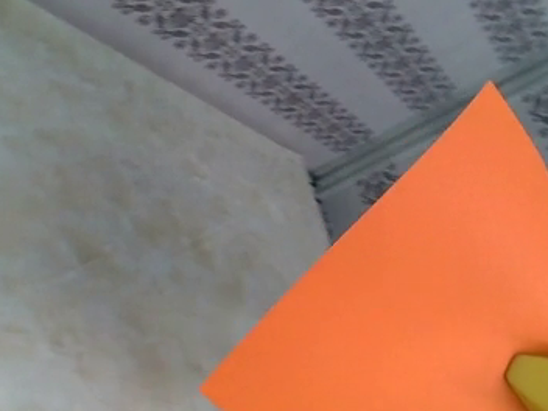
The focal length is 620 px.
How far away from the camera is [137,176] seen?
1.875ft

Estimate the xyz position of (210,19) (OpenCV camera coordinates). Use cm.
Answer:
(-6.7, -19.4, 65.3)

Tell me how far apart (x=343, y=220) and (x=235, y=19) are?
17.03 inches

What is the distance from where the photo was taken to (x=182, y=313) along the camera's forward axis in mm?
539

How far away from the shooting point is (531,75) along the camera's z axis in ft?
2.891

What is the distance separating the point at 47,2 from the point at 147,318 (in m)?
0.312

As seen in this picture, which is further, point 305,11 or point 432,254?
point 305,11

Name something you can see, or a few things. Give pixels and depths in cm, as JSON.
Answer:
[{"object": "sheet", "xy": [411, 386], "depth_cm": 27.9}]

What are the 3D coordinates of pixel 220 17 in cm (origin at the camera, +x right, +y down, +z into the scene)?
(-5.7, -19.6, 65.5)

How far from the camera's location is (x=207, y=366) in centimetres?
53.5

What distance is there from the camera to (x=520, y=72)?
888mm

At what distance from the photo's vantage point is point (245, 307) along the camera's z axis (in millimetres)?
635

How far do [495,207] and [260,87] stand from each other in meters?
0.525

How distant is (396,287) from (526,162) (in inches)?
3.49

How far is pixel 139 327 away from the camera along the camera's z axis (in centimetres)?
48.1

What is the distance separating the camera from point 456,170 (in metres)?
0.276

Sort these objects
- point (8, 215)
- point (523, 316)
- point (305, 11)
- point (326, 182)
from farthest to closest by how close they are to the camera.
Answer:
point (326, 182) → point (305, 11) → point (8, 215) → point (523, 316)

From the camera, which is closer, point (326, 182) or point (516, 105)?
point (516, 105)
